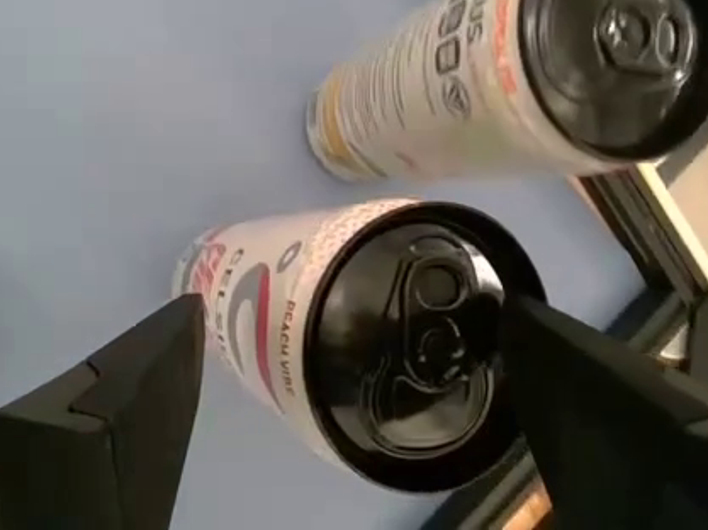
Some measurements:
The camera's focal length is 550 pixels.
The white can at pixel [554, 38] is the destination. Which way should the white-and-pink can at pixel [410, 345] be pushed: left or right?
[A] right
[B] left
[A] right
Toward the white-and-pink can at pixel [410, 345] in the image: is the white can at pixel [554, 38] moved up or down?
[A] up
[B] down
[B] down
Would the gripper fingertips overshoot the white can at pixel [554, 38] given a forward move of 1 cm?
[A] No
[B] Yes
[A] No
